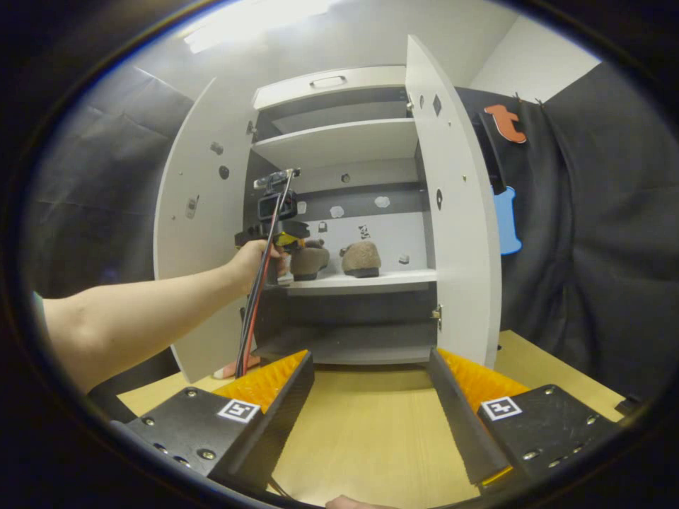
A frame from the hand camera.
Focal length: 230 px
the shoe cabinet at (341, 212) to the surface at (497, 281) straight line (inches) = 25.1
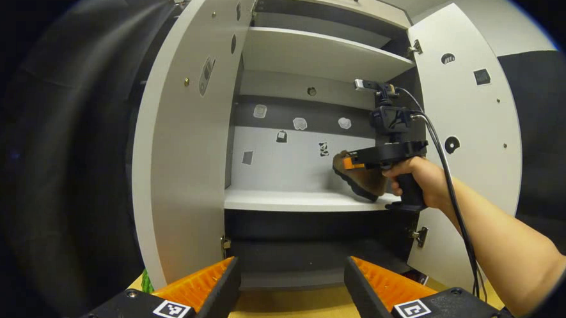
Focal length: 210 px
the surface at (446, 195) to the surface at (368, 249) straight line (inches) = 13.8
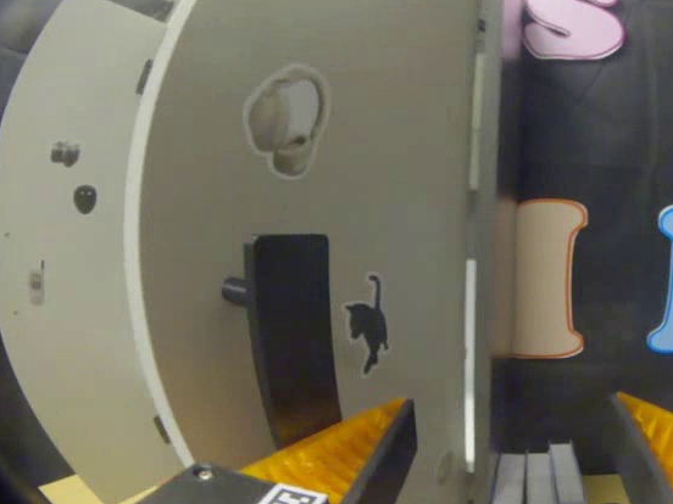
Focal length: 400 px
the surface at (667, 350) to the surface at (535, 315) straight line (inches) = 10.5
